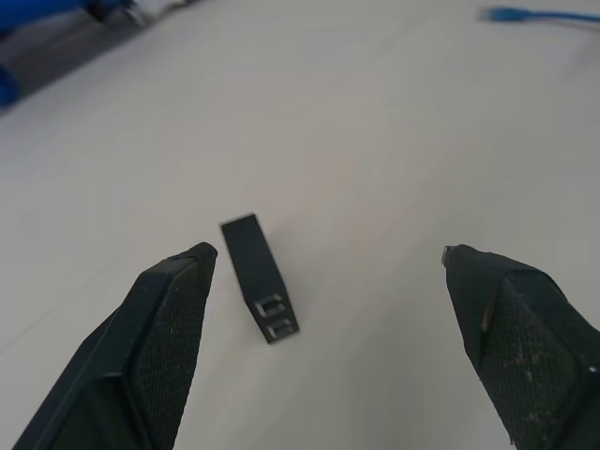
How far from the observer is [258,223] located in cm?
17.7

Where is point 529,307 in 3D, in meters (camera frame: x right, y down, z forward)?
(0.040, 0.014, 0.064)

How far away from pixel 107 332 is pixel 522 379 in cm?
7.3

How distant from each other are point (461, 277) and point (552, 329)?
28 mm

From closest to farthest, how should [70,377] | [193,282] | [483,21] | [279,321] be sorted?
[70,377] → [193,282] → [279,321] → [483,21]

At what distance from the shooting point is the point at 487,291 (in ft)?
0.249

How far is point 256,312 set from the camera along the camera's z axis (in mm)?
151

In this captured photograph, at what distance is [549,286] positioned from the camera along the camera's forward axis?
0.068m

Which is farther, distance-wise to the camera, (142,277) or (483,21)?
(483,21)

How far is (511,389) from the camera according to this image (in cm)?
6.9

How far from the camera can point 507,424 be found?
0.069 metres

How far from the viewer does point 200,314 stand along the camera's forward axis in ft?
0.299

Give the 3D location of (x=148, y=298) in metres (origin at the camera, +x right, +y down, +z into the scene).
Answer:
(-0.028, 0.013, 0.069)

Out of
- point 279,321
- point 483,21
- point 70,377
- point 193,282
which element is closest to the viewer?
point 70,377

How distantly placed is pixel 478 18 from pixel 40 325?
413 millimetres

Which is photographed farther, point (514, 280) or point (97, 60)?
point (97, 60)

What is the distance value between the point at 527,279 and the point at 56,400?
0.084m

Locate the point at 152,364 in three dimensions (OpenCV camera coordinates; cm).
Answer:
(-2.5, 2.4, 6.3)

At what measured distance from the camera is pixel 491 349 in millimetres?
74

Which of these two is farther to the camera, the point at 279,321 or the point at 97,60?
the point at 97,60

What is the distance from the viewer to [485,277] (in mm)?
78

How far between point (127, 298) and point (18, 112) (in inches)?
17.03
